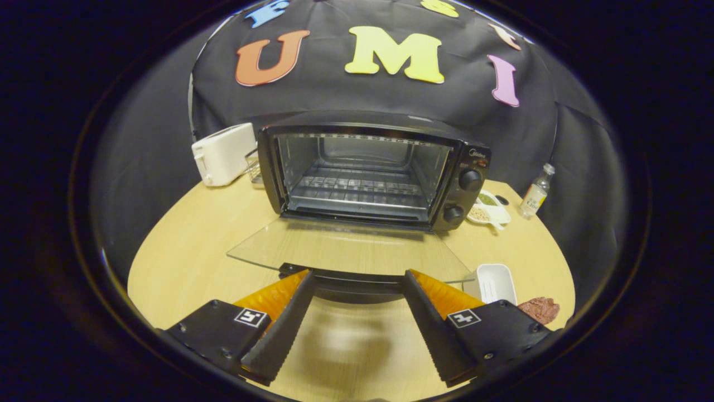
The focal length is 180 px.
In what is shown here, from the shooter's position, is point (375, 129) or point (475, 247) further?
point (475, 247)

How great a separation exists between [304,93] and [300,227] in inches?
20.62

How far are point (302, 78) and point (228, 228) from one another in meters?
0.584

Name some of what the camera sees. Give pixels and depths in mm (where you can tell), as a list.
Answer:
- white toaster (222,154): 353 mm
- black toaster oven (469,167): 216 mm
- white divided dish (489,211): 363 mm
- small white dish (495,282): 200 mm
- wire rack (357,190)
- small clear bottle (535,192)

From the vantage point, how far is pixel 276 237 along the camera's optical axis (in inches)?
11.27

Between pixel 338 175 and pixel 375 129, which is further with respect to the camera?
pixel 338 175

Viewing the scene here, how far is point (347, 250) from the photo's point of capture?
0.908 feet

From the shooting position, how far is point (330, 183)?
0.354 m

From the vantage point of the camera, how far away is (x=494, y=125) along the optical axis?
0.511m

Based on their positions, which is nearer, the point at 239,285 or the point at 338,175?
the point at 239,285

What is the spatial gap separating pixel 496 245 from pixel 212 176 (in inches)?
28.86

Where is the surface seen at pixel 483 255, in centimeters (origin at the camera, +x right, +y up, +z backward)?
(23.0, -11.2, -26.9)

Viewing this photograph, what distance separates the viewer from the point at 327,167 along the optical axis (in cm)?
42.4

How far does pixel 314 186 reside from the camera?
341 mm

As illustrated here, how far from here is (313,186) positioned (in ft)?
1.117

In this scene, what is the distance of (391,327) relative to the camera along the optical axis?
16.7 centimetres

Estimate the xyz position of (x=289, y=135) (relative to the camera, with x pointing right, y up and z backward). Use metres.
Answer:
(-0.099, 0.107, -0.215)

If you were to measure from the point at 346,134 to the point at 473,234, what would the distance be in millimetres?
326
